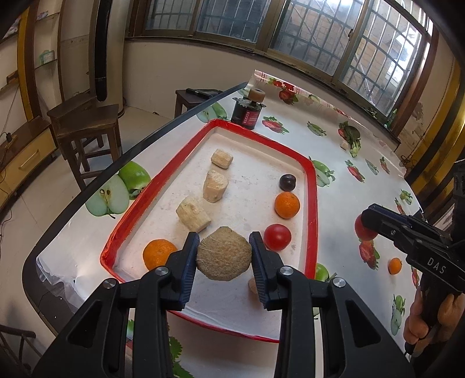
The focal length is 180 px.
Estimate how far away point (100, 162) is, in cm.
114.6
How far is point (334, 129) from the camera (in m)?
0.567
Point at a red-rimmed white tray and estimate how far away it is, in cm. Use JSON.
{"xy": [226, 307], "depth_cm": 15.1}
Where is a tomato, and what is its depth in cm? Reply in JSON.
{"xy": [276, 236], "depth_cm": 19.0}
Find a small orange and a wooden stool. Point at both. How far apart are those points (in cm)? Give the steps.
Small orange: pixel (286, 202), depth ≈ 22.5 cm
Wooden stool: pixel (92, 122), depth ≈ 73.1 cm
Offset in the image plane ≈ 87.9 cm
Depth offset = 73.1 - 22.5 = 50.6 cm
Distance = √(offset in the image plane² + depth offset²) = √(87.9² + 50.6²) = 101.4 cm
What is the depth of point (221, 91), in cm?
131.4
